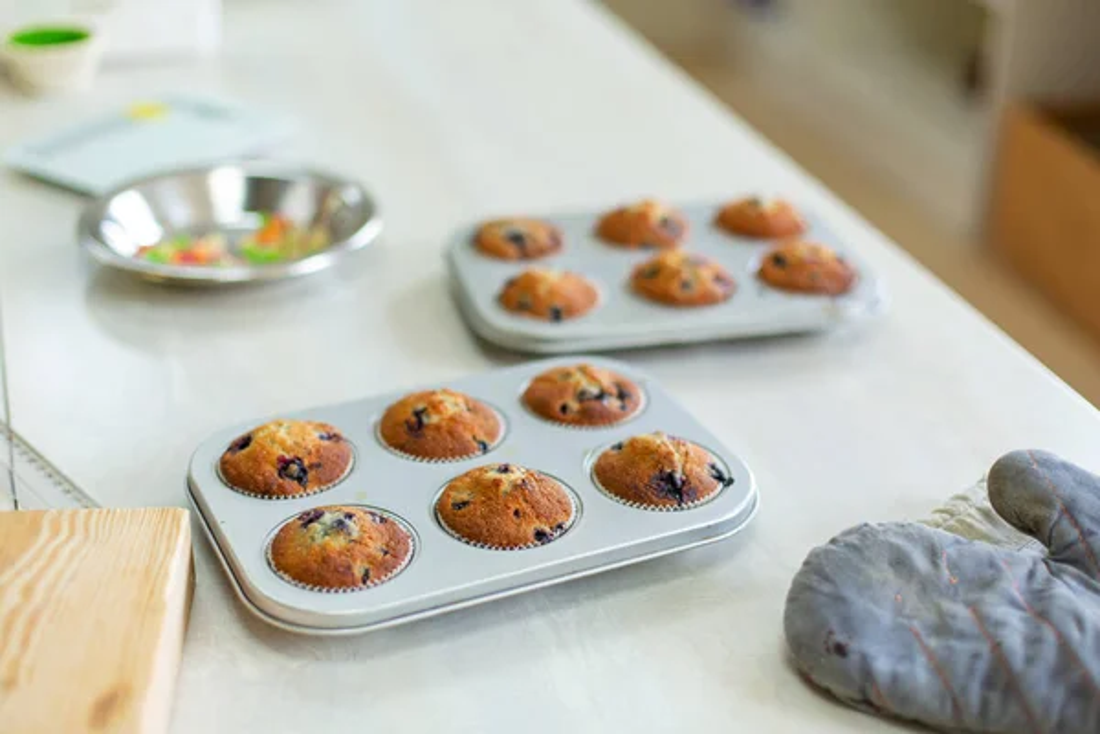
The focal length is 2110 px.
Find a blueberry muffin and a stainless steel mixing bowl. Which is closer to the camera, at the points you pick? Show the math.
Blueberry muffin: at (340, 547), depth ≈ 99.5 cm
Stainless steel mixing bowl: at (226, 217), depth ≈ 145.3 cm
Compare the depths: 99.5 < 145.3
Closer to the camera: blueberry muffin
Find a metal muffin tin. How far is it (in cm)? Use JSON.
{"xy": [418, 494], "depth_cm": 105.4}
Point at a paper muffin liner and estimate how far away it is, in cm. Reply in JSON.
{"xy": [347, 588], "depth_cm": 98.2}
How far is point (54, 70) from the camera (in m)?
1.663
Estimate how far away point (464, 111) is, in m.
1.649
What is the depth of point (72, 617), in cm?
94.6
